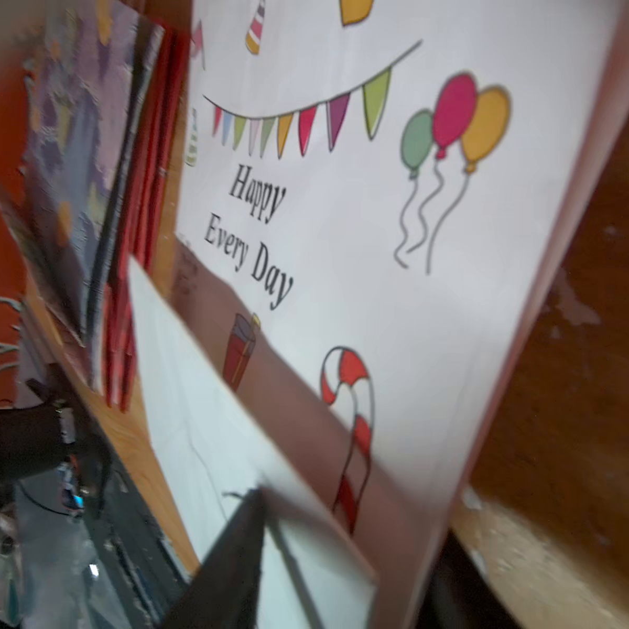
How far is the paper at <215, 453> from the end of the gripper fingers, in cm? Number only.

4.1

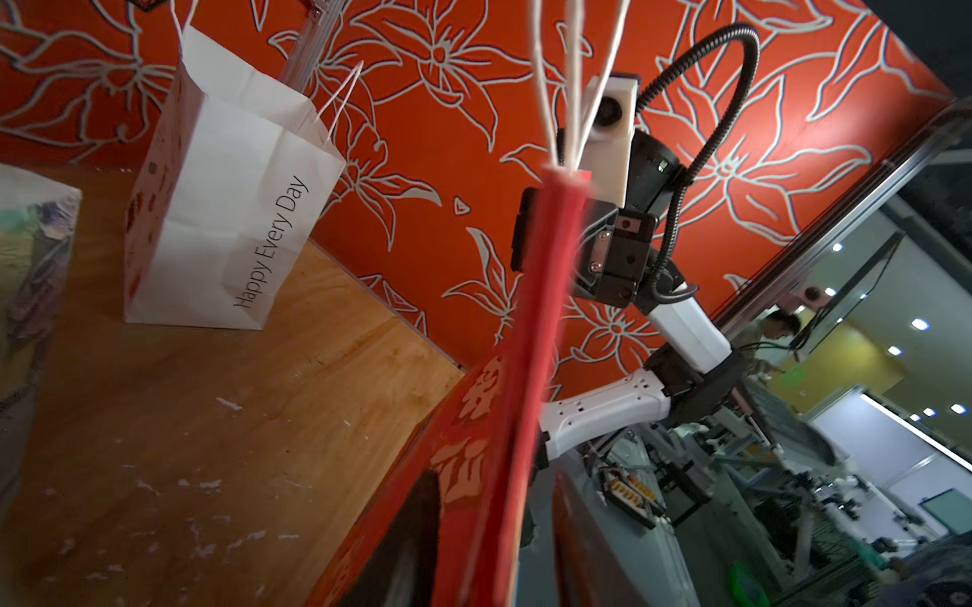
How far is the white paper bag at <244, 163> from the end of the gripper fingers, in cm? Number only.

41.9

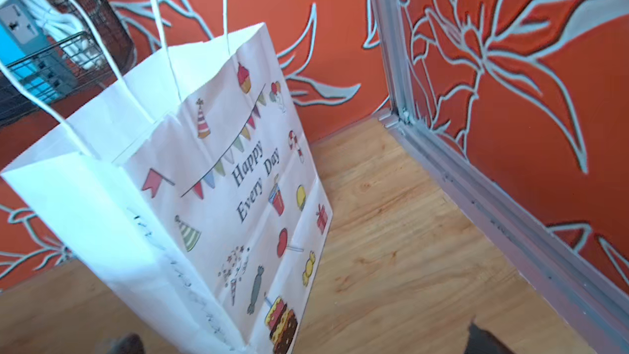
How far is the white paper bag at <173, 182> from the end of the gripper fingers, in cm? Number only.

16.8

